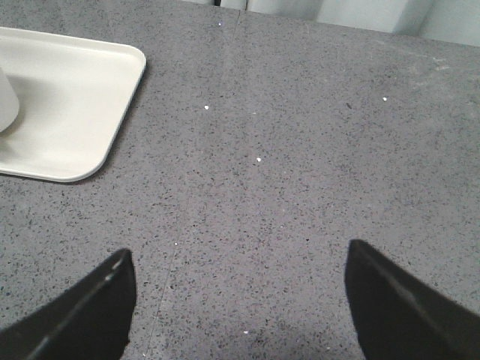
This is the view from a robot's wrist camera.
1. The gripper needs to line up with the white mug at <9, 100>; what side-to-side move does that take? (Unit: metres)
Probably 0.242 m to the left.
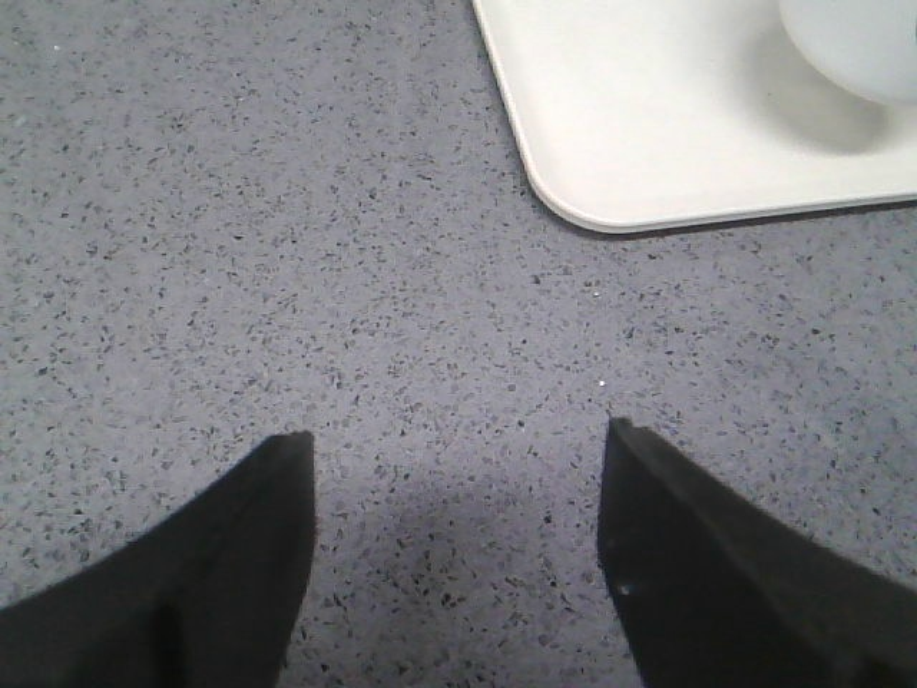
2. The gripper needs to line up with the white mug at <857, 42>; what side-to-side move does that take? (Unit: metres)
Probably 0.152 m to the right.
